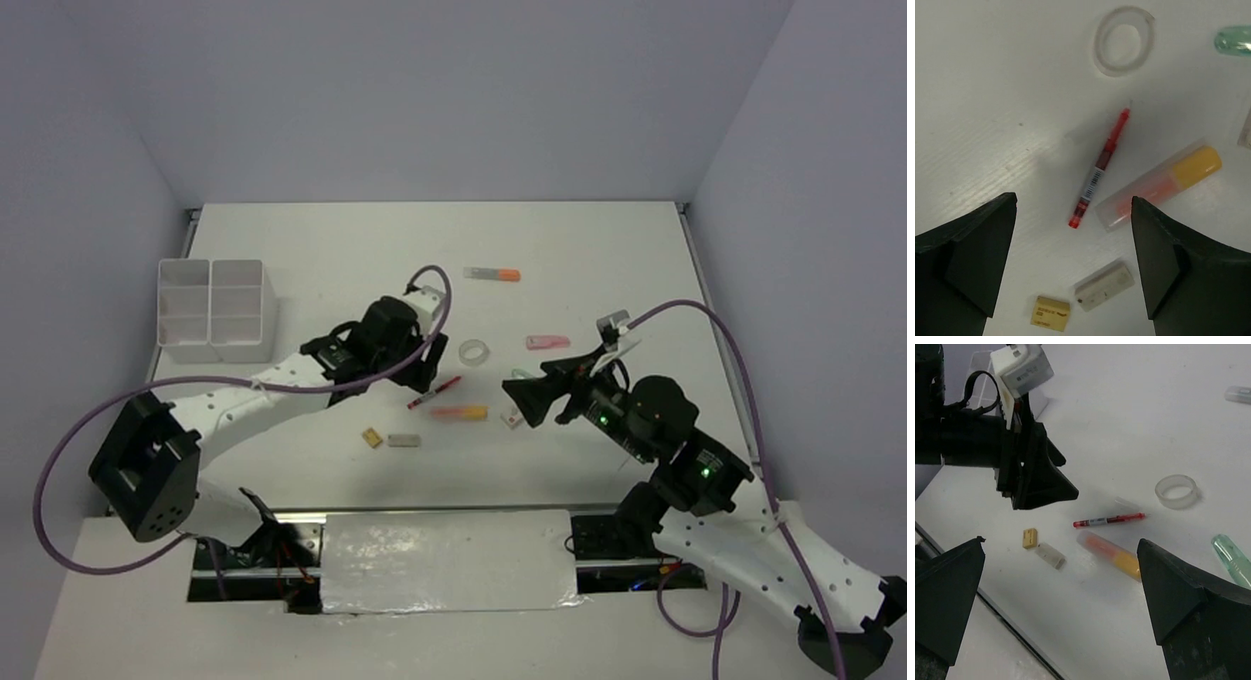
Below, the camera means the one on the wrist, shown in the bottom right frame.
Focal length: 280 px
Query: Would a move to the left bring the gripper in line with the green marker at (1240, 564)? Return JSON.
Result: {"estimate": false}
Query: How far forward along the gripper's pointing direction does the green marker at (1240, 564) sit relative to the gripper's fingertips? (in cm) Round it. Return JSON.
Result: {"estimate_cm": 7}
